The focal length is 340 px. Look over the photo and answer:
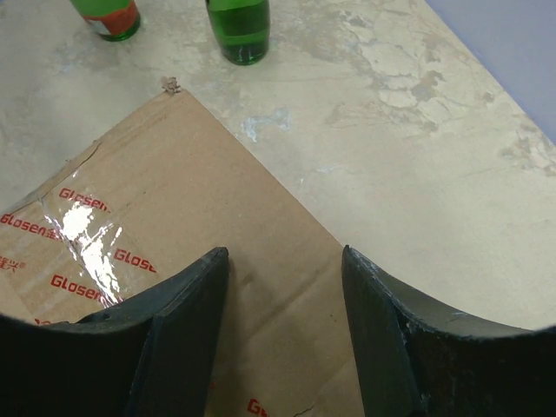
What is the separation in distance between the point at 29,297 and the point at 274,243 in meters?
0.11

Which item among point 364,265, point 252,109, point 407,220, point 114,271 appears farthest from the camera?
point 252,109

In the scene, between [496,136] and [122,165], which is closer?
[122,165]

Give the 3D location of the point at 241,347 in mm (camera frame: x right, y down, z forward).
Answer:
(-18, 55, 141)

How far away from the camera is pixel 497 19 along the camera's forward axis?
37.0 centimetres

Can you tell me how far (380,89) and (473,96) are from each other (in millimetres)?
107

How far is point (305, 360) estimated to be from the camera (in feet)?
0.46

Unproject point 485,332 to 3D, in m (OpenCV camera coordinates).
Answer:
(0.037, 0.022, 0.062)

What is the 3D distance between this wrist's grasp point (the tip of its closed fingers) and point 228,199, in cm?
3.7

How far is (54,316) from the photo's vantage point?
0.15 meters

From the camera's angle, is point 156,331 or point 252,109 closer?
point 156,331

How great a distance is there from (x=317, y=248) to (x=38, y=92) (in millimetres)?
442

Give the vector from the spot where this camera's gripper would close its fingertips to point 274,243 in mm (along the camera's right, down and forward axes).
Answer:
(-3, -5, 4)

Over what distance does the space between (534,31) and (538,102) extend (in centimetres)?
7.3

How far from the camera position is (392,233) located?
1.140ft

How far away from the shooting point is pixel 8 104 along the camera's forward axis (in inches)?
16.14

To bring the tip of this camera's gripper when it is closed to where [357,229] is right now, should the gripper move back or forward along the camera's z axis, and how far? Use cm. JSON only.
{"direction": "forward", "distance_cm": 20.0}

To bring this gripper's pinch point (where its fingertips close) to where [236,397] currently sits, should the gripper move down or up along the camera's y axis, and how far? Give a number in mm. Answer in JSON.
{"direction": "down", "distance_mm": 56}

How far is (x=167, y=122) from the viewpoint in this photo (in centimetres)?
17.5

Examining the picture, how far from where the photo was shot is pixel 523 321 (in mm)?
318

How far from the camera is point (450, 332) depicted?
63mm

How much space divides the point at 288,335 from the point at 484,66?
1.396ft

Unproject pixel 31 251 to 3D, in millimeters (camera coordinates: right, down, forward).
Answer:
(-118, 18, 158)

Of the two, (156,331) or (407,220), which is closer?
(156,331)

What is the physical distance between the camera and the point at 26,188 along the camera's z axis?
1.231ft

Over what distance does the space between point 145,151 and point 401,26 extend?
0.39 meters

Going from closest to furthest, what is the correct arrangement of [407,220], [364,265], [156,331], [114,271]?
[156,331] < [364,265] < [114,271] < [407,220]
